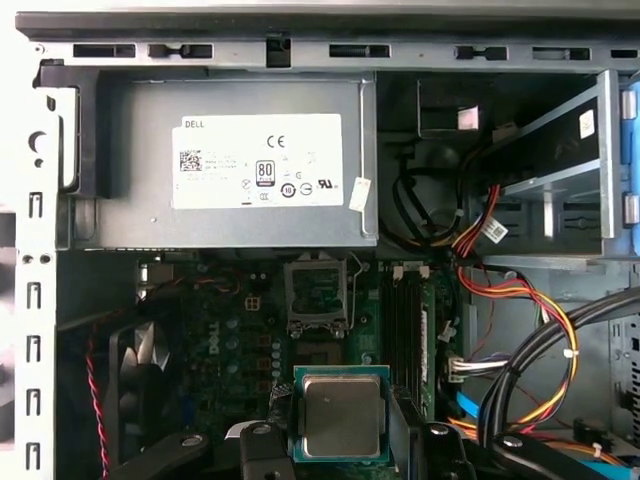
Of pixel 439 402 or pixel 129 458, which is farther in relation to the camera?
pixel 439 402

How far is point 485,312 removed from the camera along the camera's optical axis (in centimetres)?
33.6

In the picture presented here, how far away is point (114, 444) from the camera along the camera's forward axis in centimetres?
17.5

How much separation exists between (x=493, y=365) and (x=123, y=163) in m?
0.265

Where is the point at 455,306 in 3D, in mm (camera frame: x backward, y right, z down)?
(-315, 108, 49)

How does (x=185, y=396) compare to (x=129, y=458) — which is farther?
(x=185, y=396)

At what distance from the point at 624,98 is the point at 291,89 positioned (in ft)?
0.514

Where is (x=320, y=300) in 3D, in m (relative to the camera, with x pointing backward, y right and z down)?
(-0.325, 0.000, 0.046)

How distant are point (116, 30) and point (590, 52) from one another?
0.214 metres

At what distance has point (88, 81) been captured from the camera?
0.170 metres

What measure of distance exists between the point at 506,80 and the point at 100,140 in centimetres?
19.4

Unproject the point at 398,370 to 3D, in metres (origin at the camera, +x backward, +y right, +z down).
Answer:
(-0.321, 0.063, 0.102)

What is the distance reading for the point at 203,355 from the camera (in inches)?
12.66

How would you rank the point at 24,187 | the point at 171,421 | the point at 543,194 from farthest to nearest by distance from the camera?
the point at 543,194, the point at 171,421, the point at 24,187

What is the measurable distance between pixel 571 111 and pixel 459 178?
0.115 meters

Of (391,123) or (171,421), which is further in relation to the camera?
(391,123)

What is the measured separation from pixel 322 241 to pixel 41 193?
0.122 metres

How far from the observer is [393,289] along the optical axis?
32.2 cm

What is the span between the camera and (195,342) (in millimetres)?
322

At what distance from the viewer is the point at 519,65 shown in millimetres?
178

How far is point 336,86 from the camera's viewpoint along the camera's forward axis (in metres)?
0.184

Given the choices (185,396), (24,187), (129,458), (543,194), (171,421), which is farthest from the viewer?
(185,396)

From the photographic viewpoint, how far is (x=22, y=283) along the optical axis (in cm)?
16.4
